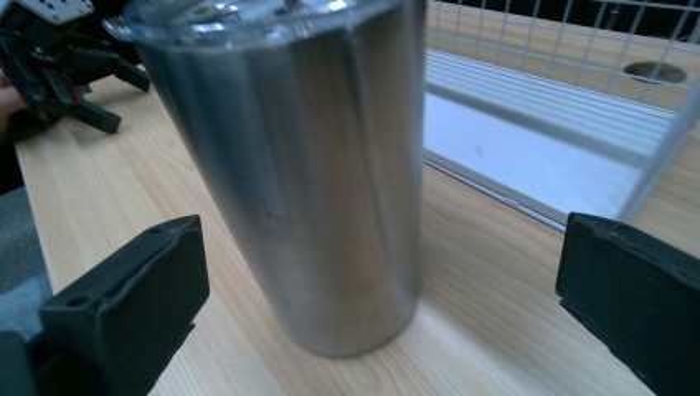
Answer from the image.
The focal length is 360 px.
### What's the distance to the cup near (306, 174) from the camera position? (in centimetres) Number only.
11.4

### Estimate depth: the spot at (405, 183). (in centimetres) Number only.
13.8

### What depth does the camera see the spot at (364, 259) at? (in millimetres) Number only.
146

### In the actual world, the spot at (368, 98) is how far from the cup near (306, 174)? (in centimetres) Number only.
3.1

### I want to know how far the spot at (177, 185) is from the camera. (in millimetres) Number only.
310

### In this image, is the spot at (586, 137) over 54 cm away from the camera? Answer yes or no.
no

